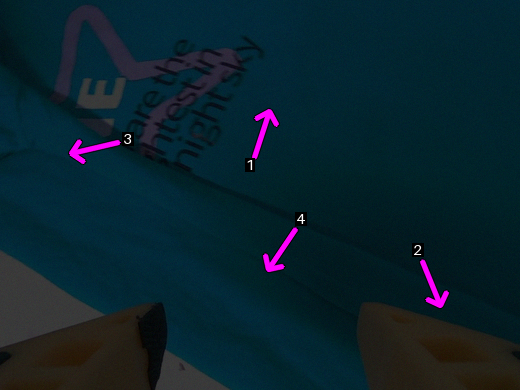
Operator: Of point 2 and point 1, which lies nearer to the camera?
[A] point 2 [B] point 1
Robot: A
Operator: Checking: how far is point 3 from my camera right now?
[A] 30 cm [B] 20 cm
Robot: B
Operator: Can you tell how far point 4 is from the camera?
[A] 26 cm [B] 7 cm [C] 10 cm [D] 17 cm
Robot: D
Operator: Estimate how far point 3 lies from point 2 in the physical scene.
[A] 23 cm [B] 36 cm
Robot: A
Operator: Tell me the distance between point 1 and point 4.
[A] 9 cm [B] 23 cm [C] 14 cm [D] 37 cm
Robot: A
